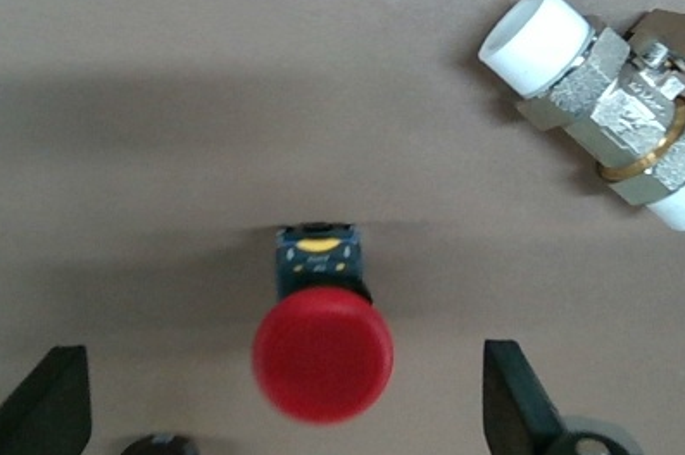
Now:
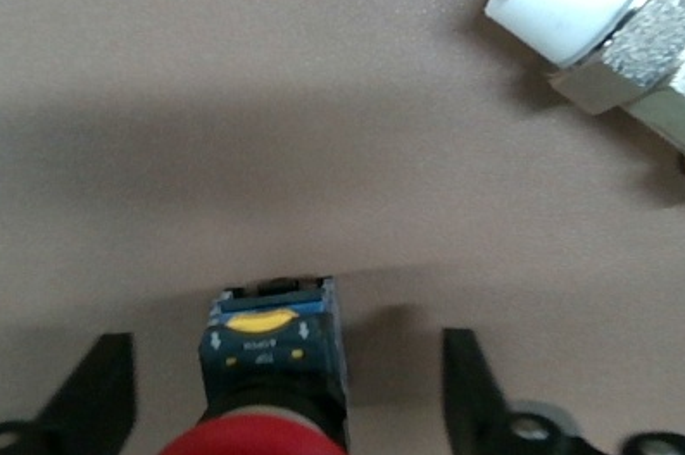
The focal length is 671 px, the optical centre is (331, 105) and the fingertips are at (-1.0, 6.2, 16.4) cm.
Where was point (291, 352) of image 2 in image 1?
[337, 265]
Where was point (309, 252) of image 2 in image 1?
[339, 206]
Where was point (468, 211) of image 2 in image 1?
[452, 187]
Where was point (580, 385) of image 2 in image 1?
[516, 312]
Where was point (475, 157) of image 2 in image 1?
[461, 151]
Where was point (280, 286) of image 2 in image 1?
[320, 227]
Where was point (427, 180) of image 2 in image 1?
[426, 163]
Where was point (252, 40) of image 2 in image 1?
[315, 57]
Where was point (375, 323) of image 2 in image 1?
[381, 258]
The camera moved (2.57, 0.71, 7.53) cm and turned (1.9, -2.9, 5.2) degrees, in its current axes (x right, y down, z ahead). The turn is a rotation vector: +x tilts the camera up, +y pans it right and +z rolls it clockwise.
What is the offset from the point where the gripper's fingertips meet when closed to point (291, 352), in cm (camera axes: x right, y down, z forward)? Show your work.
Same point in image 1: (337, 265)
Lens distortion: small
Corrected for the turn = (337, 265) rotated by (-1.9, 2.9, -5.2) degrees = (387, 286)
Shift in x = 387 - 291 = 96 px
Pixels from centre = 387 - 331 = 56 px
Depth = (focal length * move right - pixels from centre * move ahead) / shift = (671 * 2.57 - 56 * 7.53) / 96 = (1724.47 - 421.68) / 96 = 1302.79 / 96 = 13.6 cm
Right of the camera = (x - centre x) * depth / focal length = (291 - 331) * 13.6 / 671 = -0.8 cm
Down from the camera = (y - centre y) * depth / focal length = (352 - 105) * 13.6 / 671 = 5.0 cm
Offset = (right, down, depth) - fingertips = (-0.8, 5.0, 13.6) - (-1.0, 6.2, 16.4) = (0.2, -1.2, -2.8) cm
Between the fingers? maybe
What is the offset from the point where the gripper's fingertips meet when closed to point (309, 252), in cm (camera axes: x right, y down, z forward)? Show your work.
Same point in image 1: (339, 206)
Lens distortion: small
Corrected for the turn = (339, 206) rotated by (-1.9, 2.9, -5.2) degrees = (383, 226)
Shift in x = 383 - 309 = 74 px
Pixels from centre = 383 - 331 = 52 px
Depth = (focal length * move right - pixels from centre * move ahead) / shift = (671 * 2.57 - 52 * 7.53) / 74 = (1724.47 - 391.56) / 74 = 1332.91 / 74 = 18.0 cm
Right of the camera = (x - centre x) * depth / focal length = (309 - 331) * 18.0 / 671 = -0.6 cm
Down from the camera = (y - centre y) * depth / focal length = (252 - 105) * 18.0 / 671 = 3.9 cm
Offset = (right, down, depth) - fingertips = (-0.6, 3.9, 18.0) - (-1.0, 6.2, 16.4) = (0.4, -2.3, 1.6) cm
Between the fingers? no
